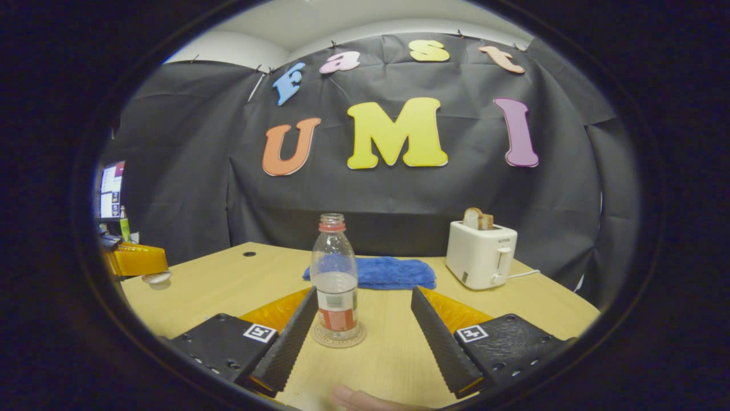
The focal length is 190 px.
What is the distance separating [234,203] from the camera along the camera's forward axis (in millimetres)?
904

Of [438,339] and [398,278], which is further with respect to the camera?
[398,278]

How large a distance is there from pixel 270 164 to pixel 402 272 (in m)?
0.808

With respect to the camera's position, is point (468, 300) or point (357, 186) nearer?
point (468, 300)

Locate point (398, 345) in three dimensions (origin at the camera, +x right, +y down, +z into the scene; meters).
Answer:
(0.050, 0.240, 0.208)

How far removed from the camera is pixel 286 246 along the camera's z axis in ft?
2.598

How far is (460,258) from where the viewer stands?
17.00 inches

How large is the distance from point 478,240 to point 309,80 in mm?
1153

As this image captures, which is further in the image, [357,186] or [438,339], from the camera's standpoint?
[357,186]

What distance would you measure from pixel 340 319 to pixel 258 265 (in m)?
0.446

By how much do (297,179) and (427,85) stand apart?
71.6 centimetres

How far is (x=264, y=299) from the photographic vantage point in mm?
316

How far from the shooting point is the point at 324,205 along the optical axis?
0.701 meters

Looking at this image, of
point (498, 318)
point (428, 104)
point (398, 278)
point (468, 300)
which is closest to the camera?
point (498, 318)

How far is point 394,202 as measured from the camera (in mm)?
615

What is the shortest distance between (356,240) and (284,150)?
592mm

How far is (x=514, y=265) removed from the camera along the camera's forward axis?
42.8 cm

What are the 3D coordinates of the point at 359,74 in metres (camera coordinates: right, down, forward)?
(-0.039, -0.732, 0.644)

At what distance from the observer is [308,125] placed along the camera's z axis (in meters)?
0.743

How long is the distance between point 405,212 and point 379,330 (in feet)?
1.415

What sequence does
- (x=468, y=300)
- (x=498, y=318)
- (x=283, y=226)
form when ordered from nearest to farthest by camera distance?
(x=498, y=318), (x=468, y=300), (x=283, y=226)

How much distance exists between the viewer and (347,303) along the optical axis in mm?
206

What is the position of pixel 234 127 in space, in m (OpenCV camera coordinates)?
(-0.928, -0.653, 0.891)
